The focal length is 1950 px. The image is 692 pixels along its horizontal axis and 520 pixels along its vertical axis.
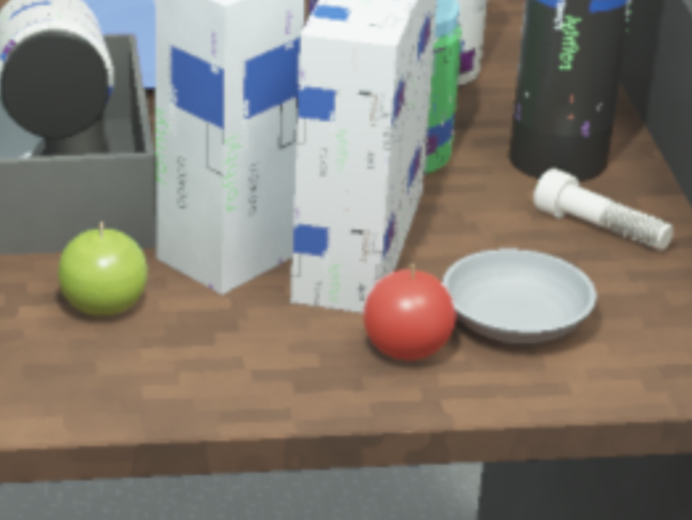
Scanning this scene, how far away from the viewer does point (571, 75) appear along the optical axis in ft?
4.772

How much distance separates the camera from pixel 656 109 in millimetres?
1557

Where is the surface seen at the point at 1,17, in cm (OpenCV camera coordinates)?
(-25.8, -18.2, 145.8)

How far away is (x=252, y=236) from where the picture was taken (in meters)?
1.348

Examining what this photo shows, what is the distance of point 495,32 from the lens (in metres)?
1.724

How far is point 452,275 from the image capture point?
4.396ft

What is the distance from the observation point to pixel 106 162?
135.4 centimetres

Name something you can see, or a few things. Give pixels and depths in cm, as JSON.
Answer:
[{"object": "bolt", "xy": [598, 209], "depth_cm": 142.8}, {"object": "jar", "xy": [51, 64], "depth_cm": 136.8}, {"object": "box", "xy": [363, 117], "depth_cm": 126.0}]

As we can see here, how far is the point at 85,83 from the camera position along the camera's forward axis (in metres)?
1.378

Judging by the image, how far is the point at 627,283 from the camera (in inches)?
54.49
